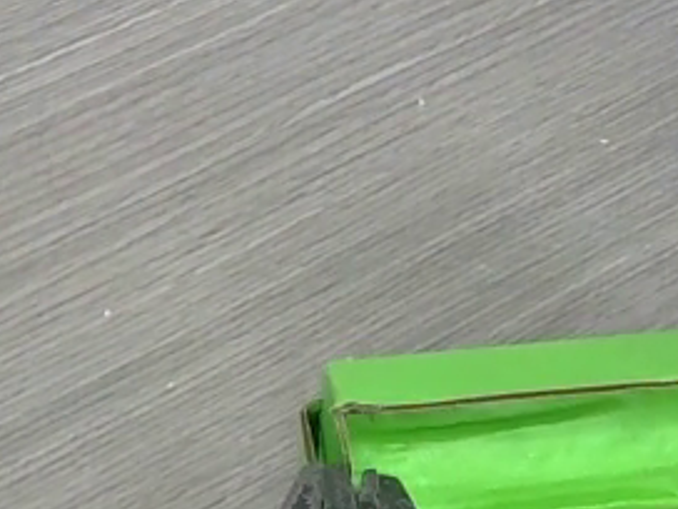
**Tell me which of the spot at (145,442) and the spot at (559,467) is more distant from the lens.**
spot at (145,442)

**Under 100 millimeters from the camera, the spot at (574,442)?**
no

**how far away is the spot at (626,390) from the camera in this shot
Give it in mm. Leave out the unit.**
154

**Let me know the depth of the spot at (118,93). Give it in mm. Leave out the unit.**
283

